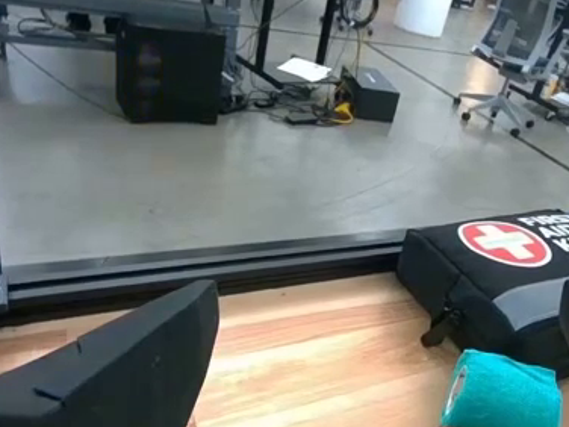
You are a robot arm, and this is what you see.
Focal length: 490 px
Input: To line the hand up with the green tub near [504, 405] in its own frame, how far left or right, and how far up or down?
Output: 2.7 inches right, then 4.9 inches down
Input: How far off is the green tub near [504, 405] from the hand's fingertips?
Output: 7.0 inches
